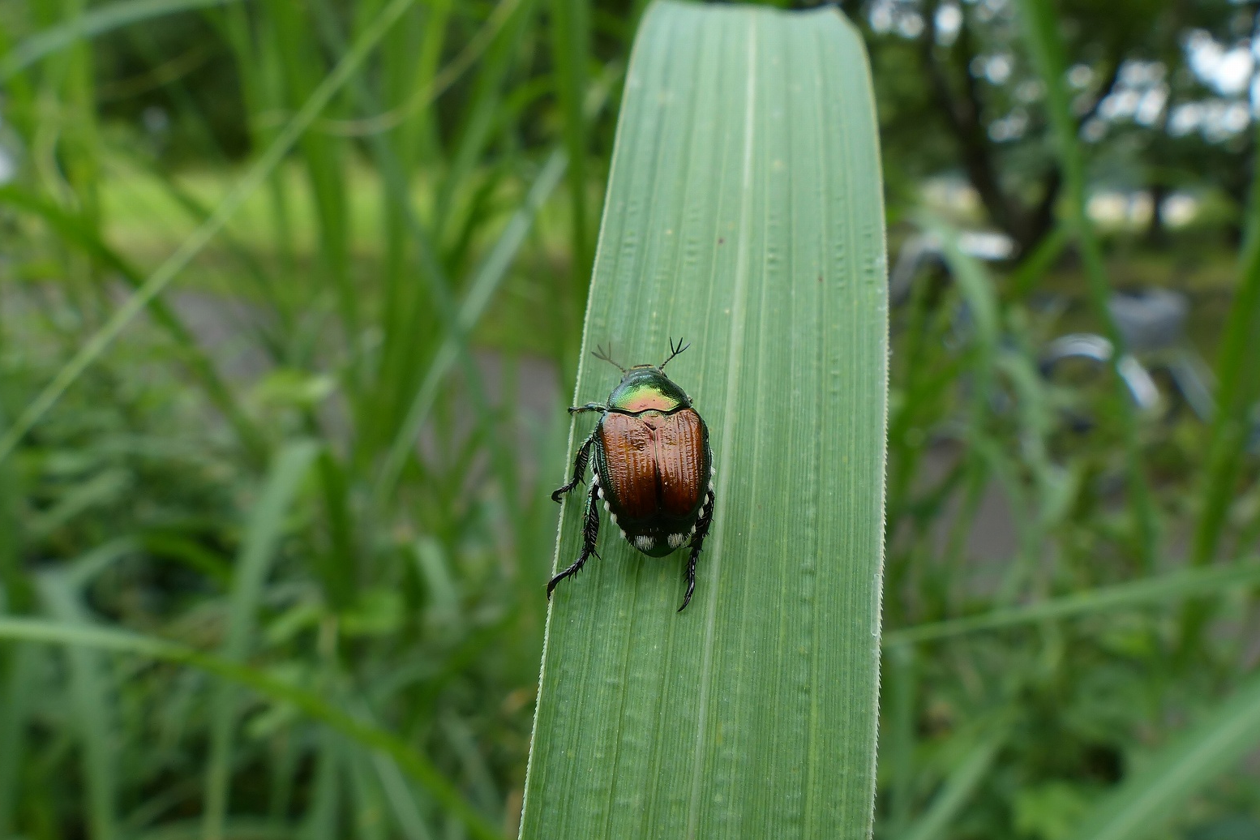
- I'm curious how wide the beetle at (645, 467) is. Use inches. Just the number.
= 0.3
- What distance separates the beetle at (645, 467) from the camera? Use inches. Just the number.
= 2.1
